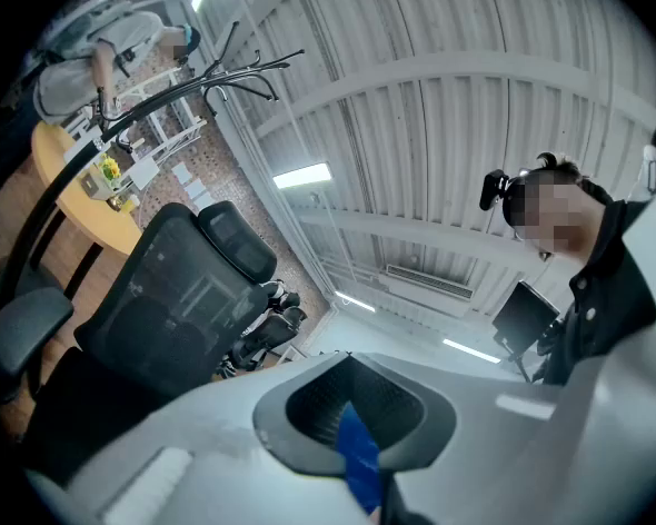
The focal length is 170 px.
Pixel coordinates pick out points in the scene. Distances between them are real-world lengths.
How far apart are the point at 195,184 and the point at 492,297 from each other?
164.97 inches

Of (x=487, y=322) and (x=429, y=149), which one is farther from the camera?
(x=487, y=322)

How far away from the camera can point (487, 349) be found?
198.0 cm

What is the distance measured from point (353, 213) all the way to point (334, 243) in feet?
2.387

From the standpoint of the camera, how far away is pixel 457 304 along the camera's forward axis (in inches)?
69.45

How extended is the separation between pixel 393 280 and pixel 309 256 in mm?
1666

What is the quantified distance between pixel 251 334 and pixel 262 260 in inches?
45.13

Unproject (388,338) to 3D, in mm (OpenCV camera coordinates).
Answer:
(1292, 1656, 3292)

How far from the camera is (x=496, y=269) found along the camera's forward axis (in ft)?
4.470

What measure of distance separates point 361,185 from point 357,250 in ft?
3.699

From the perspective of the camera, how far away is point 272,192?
2.455 m

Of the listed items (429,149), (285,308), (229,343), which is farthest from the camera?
(285,308)

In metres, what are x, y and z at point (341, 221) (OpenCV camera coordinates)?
(0.192, -0.573, 2.317)

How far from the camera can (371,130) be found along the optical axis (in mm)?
1316

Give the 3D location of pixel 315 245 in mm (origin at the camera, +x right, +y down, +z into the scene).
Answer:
(-249, -334, 3242)

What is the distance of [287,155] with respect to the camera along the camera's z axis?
79.75 inches

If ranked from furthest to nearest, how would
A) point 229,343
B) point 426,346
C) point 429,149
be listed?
point 426,346, point 429,149, point 229,343

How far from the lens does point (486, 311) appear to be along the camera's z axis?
1791mm

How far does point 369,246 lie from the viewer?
2450 mm

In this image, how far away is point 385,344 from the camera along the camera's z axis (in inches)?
127.29

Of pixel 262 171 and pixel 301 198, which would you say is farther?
pixel 301 198

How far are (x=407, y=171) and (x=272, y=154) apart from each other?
1.872 meters

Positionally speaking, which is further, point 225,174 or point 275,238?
point 275,238
